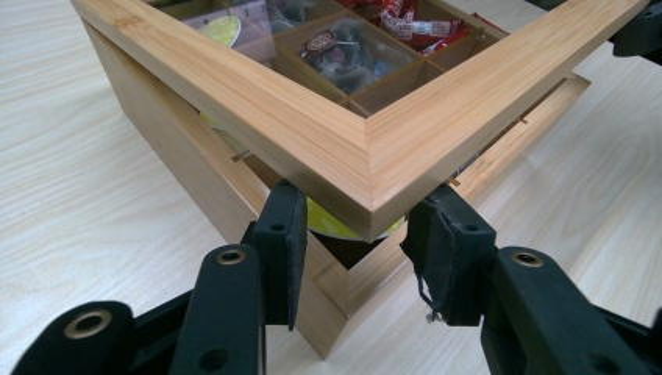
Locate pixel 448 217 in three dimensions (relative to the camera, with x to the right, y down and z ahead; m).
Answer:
(0.026, 0.007, 0.076)

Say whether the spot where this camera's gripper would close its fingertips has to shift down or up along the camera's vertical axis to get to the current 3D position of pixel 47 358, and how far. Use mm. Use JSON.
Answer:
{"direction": "down", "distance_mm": 17}

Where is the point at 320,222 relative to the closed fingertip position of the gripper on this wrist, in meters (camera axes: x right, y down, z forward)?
(-0.013, 0.005, 0.012)

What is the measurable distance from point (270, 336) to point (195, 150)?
0.100 m

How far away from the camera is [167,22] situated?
156 millimetres

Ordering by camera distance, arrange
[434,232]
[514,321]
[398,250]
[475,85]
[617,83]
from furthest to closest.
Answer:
[617,83] > [398,250] > [475,85] > [434,232] > [514,321]

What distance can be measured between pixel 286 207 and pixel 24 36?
1.192ft

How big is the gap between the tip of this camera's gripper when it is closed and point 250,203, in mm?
40

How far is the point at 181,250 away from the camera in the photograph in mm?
196

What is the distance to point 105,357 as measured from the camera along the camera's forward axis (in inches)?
1.92

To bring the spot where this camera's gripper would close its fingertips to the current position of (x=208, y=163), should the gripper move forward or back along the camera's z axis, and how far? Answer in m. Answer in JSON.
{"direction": "forward", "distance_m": 0.032}

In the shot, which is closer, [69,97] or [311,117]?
[311,117]

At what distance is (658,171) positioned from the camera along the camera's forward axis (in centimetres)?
28.6

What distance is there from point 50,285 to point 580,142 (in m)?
0.395

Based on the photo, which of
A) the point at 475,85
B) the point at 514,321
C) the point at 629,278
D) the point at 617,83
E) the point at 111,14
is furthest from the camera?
the point at 617,83

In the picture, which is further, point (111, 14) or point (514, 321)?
point (111, 14)

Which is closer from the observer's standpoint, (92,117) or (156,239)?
(156,239)

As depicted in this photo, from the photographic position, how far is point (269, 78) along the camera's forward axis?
0.109 m

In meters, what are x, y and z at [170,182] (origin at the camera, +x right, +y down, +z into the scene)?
(-0.106, -0.004, 0.223)

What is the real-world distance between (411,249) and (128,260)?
0.547ft

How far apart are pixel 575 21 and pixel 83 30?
38.5 cm

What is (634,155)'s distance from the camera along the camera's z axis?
11.59 inches

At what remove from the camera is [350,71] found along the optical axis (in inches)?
7.68

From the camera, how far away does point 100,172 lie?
22.1cm

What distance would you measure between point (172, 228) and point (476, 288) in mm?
182

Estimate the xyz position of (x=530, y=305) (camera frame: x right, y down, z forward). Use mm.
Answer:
(32, 19, 55)

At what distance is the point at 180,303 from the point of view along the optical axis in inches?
2.61
